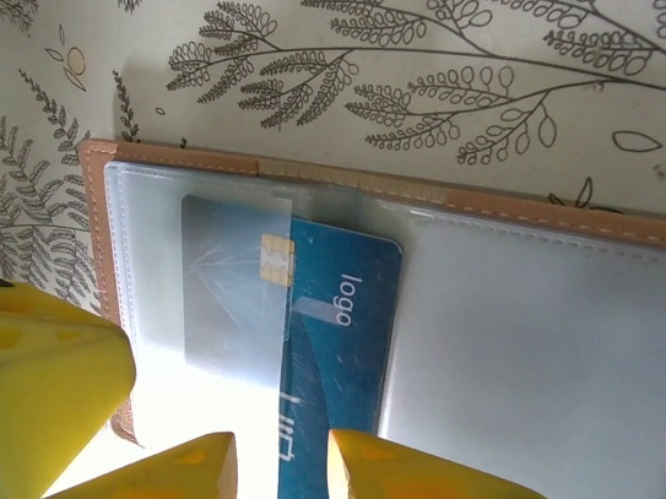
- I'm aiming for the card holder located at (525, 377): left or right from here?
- right
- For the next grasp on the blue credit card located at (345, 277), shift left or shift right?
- right
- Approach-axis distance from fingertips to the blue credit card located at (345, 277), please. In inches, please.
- 0.8 in
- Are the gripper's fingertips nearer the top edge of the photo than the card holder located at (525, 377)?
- no
